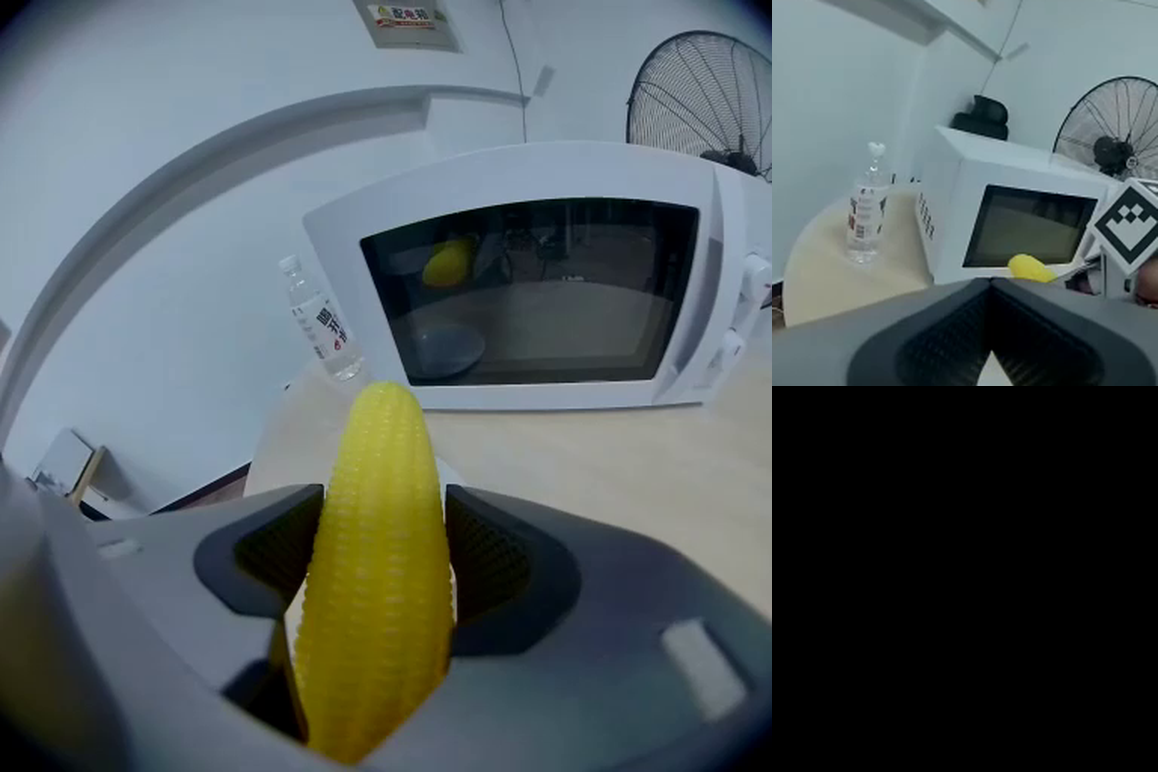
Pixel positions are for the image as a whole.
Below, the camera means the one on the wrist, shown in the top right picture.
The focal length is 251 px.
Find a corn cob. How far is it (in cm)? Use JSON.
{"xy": [1028, 271], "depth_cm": 30.5}
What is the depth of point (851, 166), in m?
1.16
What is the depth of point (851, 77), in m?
1.01
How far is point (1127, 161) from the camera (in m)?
1.14
